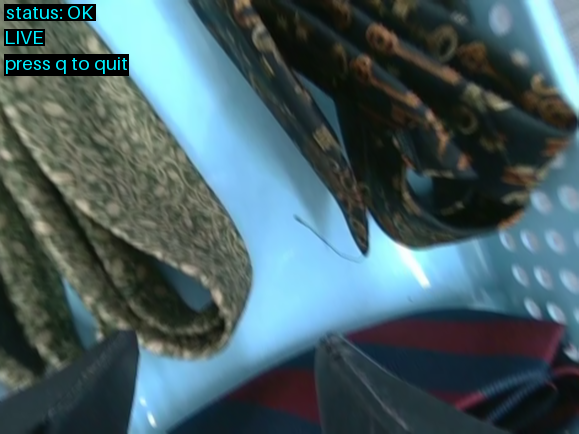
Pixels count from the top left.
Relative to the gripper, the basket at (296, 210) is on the right.
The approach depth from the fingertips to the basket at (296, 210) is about 90 mm.
